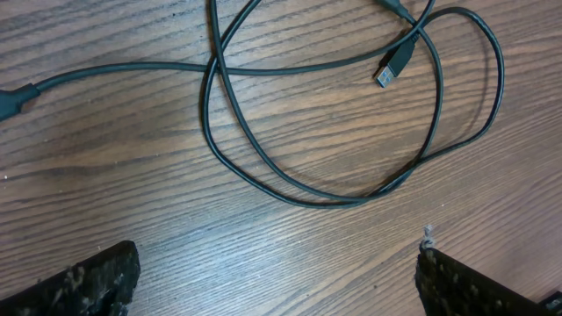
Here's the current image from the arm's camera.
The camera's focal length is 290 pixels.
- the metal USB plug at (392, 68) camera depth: 22.0 centimetres.
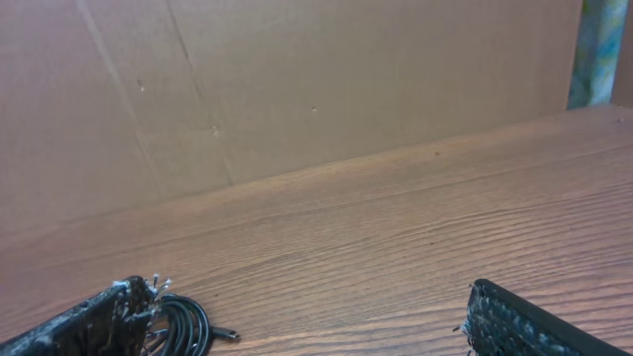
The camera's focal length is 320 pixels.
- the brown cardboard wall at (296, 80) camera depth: 56.8 centimetres.
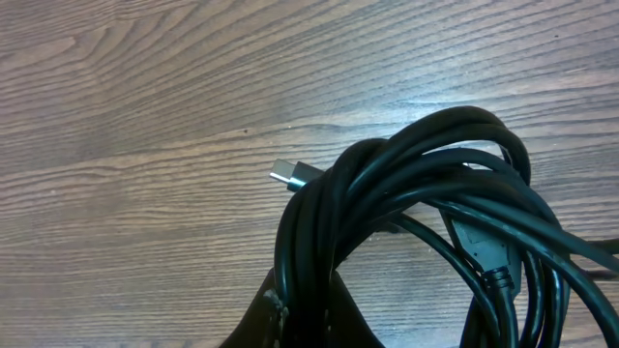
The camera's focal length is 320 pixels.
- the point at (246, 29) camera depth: 26.2 centimetres.
